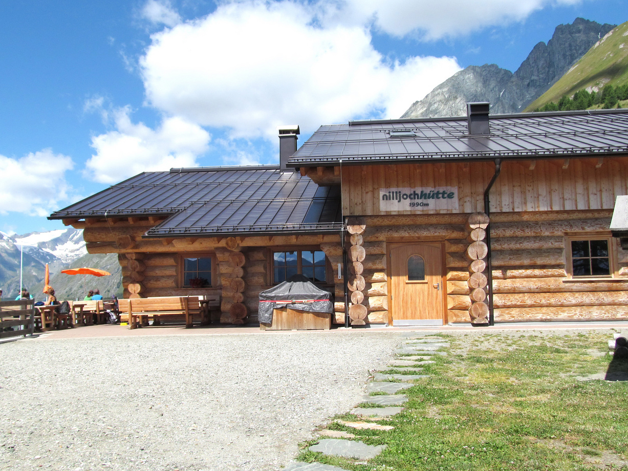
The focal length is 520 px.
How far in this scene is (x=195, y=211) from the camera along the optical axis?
16.1 meters

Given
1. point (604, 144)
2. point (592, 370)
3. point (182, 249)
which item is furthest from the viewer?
point (182, 249)

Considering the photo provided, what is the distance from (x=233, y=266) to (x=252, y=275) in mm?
801

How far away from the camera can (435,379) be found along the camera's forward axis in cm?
714

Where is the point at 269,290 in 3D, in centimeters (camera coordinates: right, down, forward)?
(-119, 148, 1390)

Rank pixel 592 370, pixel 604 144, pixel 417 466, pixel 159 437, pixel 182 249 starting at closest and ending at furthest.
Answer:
1. pixel 417 466
2. pixel 159 437
3. pixel 592 370
4. pixel 604 144
5. pixel 182 249

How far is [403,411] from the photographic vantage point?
5.69 meters

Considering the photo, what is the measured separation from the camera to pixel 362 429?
5107mm

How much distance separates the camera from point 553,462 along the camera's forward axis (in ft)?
13.5

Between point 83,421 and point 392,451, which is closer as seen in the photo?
point 392,451

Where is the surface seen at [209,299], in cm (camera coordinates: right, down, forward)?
(-338, 205, 1655)

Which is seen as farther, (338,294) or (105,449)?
(338,294)

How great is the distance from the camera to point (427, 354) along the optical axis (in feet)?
30.5

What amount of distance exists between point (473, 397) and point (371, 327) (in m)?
7.53

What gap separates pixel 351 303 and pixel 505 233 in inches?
176

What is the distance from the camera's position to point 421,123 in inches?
748

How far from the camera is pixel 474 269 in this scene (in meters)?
13.5

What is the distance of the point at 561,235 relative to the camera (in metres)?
13.7

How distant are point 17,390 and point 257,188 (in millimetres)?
11975

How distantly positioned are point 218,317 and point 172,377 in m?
8.52

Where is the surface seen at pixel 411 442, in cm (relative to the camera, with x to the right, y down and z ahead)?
(86, 184, 465)

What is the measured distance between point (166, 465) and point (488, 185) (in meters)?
11.3
